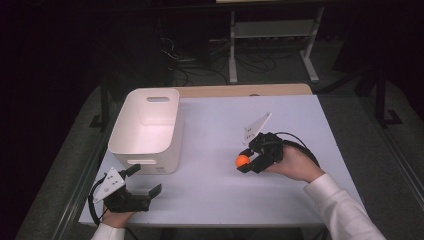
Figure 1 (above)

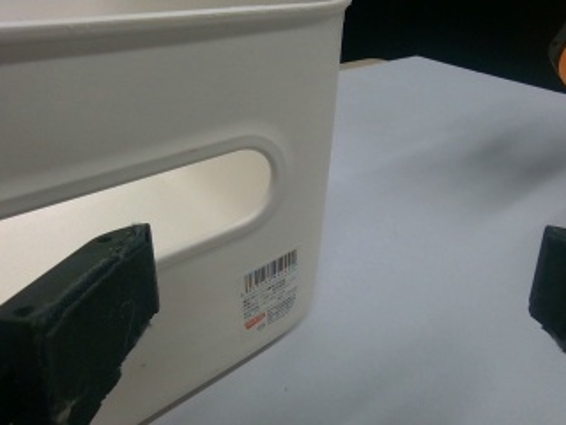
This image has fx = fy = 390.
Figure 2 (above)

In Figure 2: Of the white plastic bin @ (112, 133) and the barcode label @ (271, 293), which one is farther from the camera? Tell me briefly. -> The barcode label.
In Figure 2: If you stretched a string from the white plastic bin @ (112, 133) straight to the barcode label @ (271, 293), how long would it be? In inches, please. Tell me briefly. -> Approximately 4.1 inches.
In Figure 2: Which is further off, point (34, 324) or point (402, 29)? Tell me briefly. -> Probably point (402, 29).
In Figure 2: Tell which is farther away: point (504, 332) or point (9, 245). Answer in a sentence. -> I think point (9, 245).
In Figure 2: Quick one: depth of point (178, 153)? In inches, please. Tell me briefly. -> Somewhere near 4.6 inches.
